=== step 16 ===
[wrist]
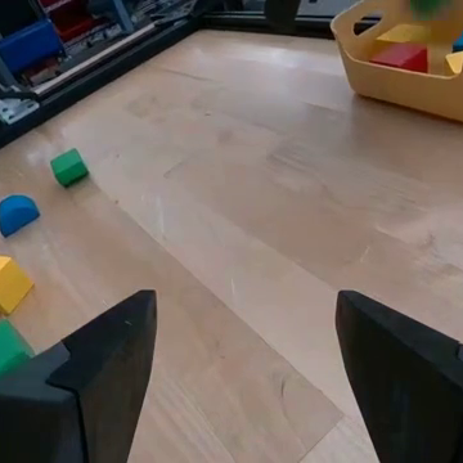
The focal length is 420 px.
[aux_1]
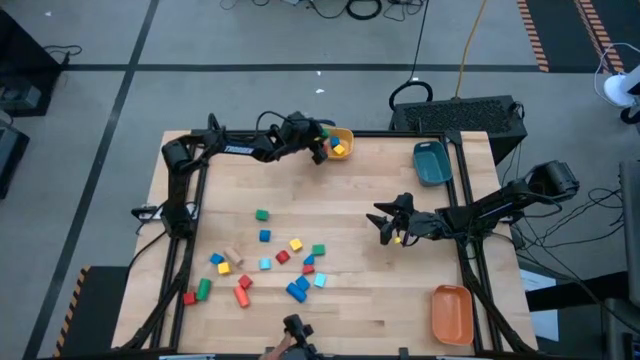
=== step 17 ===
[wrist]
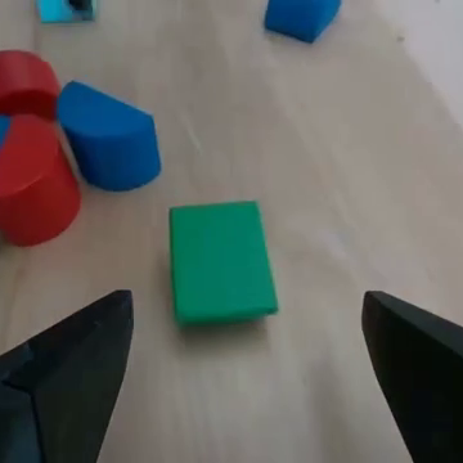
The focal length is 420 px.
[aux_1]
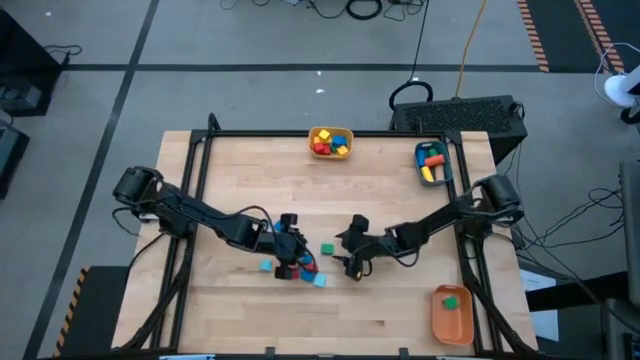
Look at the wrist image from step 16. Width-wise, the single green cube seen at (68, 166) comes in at 1.2 inches.
